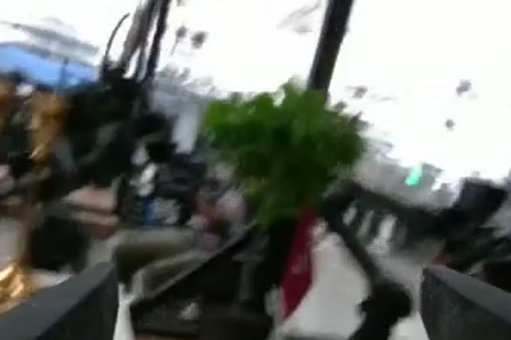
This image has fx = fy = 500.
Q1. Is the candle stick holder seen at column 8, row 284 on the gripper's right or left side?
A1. left

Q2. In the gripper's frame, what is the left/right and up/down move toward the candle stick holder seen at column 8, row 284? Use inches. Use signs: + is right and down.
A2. [-7.5, 5.3]

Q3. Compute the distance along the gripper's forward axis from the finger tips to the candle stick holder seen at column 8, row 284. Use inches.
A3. 10.0

